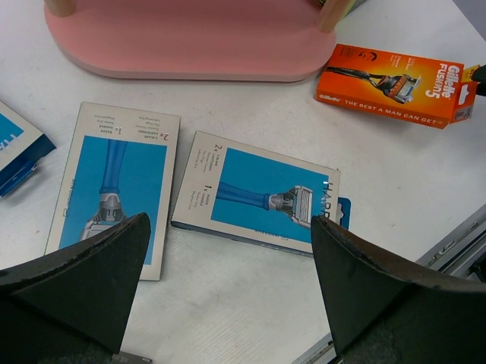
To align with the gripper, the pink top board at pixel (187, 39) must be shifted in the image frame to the right.
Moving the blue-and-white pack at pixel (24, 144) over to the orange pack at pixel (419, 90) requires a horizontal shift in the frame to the right.
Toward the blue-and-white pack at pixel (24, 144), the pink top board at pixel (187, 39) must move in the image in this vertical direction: down.
